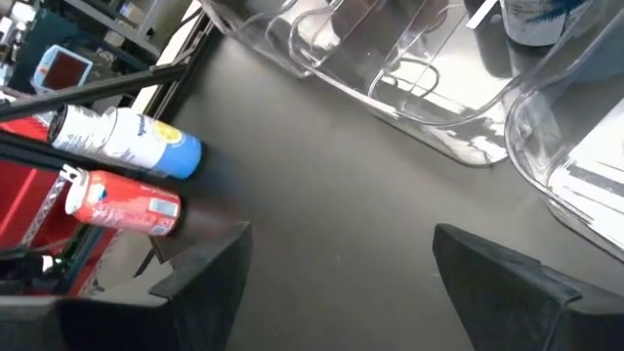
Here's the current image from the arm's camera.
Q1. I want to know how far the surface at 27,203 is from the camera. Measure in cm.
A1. Maybe 134.9 cm.

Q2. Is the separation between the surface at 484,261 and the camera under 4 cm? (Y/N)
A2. N.

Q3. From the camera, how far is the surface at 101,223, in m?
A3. Somewhere near 0.384 m.

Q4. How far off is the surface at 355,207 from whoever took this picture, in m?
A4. 0.292 m or so.

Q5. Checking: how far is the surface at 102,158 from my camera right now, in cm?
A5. Looks like 41.3 cm.

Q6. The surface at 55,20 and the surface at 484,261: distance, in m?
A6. roughly 2.836 m

